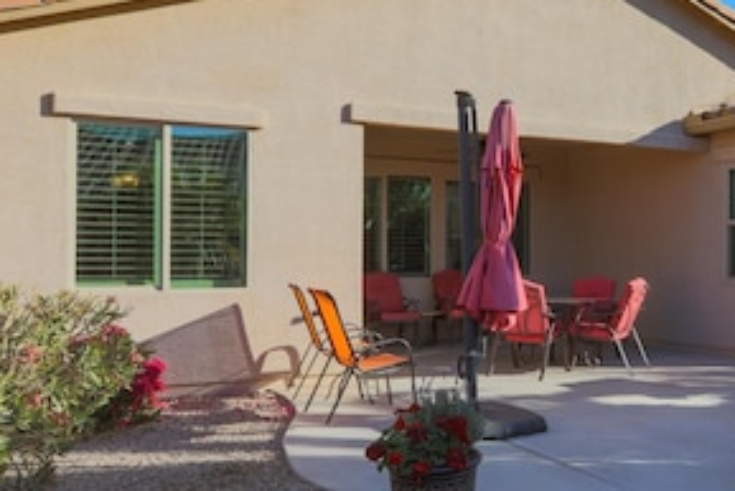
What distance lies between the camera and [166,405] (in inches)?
344

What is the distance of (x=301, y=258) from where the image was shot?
30.5ft

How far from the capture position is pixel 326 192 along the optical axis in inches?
367

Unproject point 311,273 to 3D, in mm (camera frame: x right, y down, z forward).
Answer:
(-560, 303, 9323)

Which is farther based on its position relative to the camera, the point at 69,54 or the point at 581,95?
the point at 581,95

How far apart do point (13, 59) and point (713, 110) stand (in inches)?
313

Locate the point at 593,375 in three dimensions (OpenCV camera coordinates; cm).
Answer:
(266, 153, 936)

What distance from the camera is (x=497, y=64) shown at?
9.98m

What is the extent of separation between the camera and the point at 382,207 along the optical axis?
12.9 m

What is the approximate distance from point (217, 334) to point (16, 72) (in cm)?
308

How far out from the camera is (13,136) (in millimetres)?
8497

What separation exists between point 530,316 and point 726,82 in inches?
188

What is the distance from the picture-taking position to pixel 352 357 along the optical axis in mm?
7384

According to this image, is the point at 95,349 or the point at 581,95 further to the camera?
the point at 581,95

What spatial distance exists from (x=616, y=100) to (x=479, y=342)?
16.3ft

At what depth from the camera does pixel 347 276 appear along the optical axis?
9497 millimetres

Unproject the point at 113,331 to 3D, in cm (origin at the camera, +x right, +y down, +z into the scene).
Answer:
(-200, 70, 730)

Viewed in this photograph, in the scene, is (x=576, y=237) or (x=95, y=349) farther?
(x=576, y=237)

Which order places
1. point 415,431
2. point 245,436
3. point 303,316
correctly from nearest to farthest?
point 415,431
point 245,436
point 303,316

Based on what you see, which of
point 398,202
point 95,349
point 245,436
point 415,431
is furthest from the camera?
point 398,202

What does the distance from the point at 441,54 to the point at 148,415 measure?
16.5 feet

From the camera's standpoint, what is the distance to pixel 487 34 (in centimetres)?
997

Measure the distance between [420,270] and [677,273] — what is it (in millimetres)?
4054
